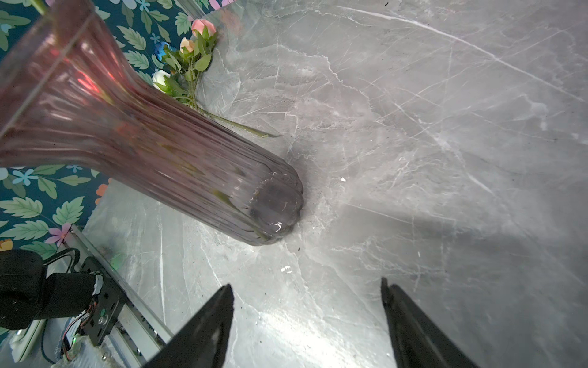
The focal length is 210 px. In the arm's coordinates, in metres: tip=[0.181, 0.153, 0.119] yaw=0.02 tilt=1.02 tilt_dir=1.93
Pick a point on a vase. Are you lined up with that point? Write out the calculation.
Vase: pixel (84, 114)
Where the gripper would land if it went straight down: (363, 295)
Gap right in the image ≈ -0.075 m
Gap up in the image ≈ 0.070 m
Image right, in the arm's axes = (cos(yaw), sin(yaw)) = (cos(0.02), sin(0.02)) = (1.000, 0.020)
Image up, in the arm's axes = (-sin(yaw), cos(yaw)) = (-0.020, 1.000)
Move = gap right · image right + gap up · image up = -0.075 · (1.000, 0.020) + 0.070 · (-0.020, 1.000) = (-0.076, 0.069) m
Goal = tip + move = (0.181, 0.153) + (-0.076, 0.069) = (0.105, 0.222) m
Distance to move = √((-0.076)² + 0.069²) = 0.103 m
Lined up (within 0.02 m)? 0.103 ≥ 0.02, so no
